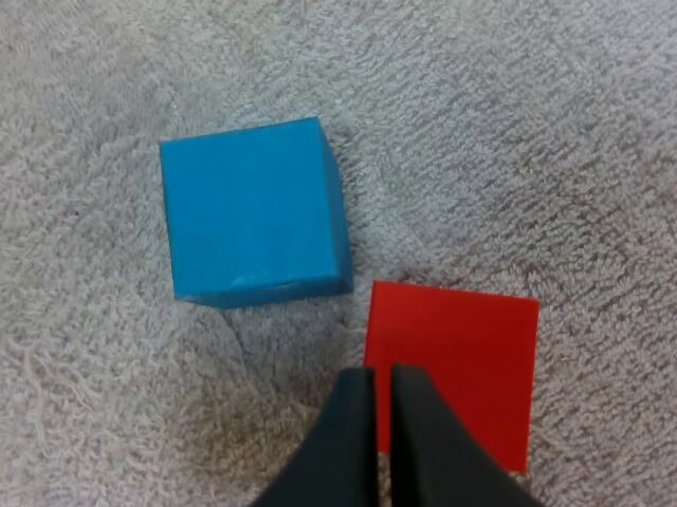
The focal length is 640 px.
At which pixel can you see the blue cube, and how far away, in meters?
(255, 211), 0.147 meters

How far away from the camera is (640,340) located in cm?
17.9

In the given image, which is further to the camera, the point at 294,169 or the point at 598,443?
the point at 598,443

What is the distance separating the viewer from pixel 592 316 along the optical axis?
7.12 inches

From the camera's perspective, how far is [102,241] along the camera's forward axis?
0.190 meters

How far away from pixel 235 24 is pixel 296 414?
118 millimetres

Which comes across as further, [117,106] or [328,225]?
[117,106]

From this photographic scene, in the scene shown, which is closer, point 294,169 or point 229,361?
point 294,169

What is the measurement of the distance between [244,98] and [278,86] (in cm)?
1.1

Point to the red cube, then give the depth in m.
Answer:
(450, 370), 0.143 m

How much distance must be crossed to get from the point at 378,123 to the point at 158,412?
0.344 ft

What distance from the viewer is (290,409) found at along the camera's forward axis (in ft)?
0.595

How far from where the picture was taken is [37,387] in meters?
0.186

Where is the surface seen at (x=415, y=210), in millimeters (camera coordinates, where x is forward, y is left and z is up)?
(186, -20, 15)

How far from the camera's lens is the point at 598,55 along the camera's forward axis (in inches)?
7.47

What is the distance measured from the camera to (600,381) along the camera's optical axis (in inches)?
7.03

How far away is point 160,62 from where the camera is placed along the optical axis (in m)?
0.196

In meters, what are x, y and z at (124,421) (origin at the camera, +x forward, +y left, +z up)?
(0.183, 0.063, -0.045)
